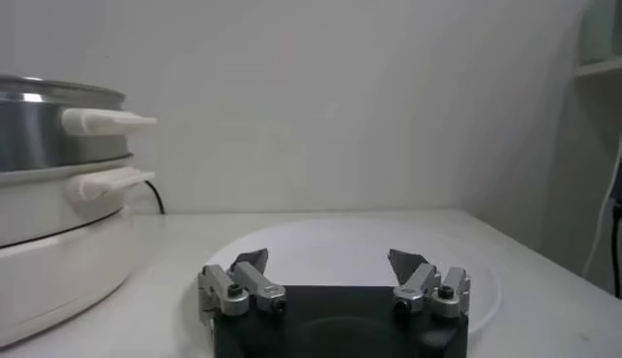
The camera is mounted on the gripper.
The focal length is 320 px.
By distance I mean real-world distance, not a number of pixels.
The distance separating the spot at pixel [187, 183] and the spot at pixel [560, 43] is roughly 81 cm.
The distance separating the spot at pixel [105, 179] and the spot at pixel [567, 64] is roughly 82 cm.
The distance separating the spot at pixel [112, 53] and the spot at pixel [77, 79] is roughly 9 cm.
By my estimate, the spot at pixel [560, 43] is 63 cm from the camera.
When the spot at pixel [77, 79] and the spot at pixel [105, 179] are compared by distance to the camera, the closer is the spot at pixel [105, 179].
The spot at pixel [112, 53] is farther from the camera than the spot at pixel [415, 244] by 17 cm.
